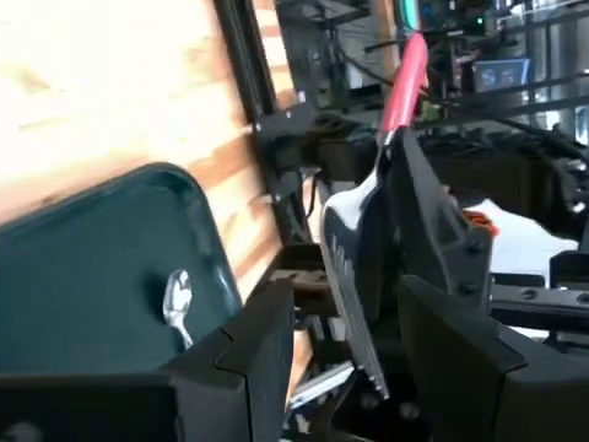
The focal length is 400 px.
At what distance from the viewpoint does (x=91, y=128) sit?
1.179 feet

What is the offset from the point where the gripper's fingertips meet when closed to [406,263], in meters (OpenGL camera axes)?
(0.032, 0.003, -0.052)

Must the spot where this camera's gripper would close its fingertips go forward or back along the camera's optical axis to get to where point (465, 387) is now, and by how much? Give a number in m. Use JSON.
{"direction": "back", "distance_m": 0.041}

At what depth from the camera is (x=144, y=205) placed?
403 mm

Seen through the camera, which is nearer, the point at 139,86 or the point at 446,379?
the point at 446,379

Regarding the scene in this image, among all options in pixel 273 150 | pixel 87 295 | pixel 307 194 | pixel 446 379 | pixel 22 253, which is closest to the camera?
pixel 446 379

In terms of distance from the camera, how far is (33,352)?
298mm

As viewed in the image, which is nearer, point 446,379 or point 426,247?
point 446,379

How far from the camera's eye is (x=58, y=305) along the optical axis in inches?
12.50

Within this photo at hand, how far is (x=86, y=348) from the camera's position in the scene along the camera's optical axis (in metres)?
0.335

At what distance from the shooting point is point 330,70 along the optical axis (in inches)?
110.29

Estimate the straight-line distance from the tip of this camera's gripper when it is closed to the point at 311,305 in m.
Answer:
0.105

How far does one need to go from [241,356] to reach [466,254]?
0.460ft

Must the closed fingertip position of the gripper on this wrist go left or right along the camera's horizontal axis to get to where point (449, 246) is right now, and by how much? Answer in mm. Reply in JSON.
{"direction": "right", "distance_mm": 55}

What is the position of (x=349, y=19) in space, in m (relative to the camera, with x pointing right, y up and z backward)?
(0.388, 1.419, -2.788)

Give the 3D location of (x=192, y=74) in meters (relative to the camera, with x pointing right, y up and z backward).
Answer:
(-0.124, 0.178, -0.489)

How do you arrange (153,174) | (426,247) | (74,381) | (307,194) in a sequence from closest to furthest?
(74,381)
(426,247)
(153,174)
(307,194)

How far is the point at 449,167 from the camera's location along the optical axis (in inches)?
16.84

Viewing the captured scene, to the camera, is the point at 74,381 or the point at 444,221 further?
the point at 444,221

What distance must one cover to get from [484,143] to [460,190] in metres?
0.055

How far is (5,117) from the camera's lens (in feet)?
0.972

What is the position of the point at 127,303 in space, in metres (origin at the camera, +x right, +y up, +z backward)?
(-0.156, -0.078, -0.375)

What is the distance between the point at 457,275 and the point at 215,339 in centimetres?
12.7

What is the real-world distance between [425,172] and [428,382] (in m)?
0.096

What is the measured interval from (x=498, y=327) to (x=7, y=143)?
0.342 meters

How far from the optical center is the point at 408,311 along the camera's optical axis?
9.5 cm

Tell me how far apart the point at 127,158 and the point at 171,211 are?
7.3 centimetres
